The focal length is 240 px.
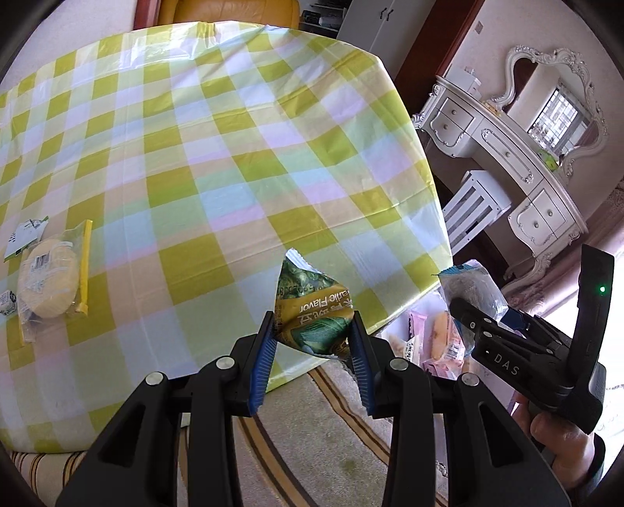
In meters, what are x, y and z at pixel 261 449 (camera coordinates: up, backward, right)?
(-0.116, -0.110, -0.031)

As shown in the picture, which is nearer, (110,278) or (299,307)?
(299,307)

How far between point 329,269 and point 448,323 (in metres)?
0.272

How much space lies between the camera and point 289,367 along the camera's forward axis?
0.552 feet

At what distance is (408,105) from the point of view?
1.222 m

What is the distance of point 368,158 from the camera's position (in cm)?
31.0

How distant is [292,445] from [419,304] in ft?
1.195

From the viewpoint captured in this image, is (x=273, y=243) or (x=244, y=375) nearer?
(x=244, y=375)

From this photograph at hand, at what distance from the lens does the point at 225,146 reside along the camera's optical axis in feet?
0.918

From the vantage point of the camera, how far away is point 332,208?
0.272 metres

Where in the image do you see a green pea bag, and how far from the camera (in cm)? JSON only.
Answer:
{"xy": [312, 308], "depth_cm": 10.7}

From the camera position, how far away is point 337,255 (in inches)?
9.33

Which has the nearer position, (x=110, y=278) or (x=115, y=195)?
(x=110, y=278)

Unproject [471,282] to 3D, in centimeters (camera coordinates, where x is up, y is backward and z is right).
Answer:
(-2.1, -18.1, 14.2)

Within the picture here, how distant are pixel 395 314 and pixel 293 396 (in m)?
0.128

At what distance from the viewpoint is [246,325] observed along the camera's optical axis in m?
0.176

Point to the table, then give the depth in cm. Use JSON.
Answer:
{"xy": [234, 156], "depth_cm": 27.4}

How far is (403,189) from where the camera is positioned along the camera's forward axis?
0.301 meters

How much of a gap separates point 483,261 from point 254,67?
5.590 ft
